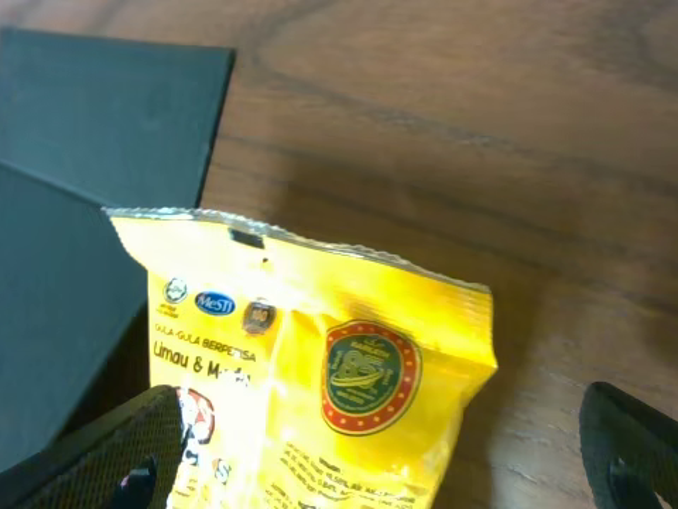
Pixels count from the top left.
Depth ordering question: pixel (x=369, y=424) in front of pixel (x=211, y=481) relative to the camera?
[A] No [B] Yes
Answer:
B
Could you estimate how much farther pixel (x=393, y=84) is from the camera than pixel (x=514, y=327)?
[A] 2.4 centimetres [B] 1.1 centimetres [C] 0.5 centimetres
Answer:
A
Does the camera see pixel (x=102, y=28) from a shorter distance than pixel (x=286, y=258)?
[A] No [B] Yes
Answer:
A
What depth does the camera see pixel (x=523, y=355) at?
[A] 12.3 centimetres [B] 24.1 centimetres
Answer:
A
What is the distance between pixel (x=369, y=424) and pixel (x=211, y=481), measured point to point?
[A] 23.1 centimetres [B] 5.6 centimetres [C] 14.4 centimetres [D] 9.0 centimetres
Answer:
B
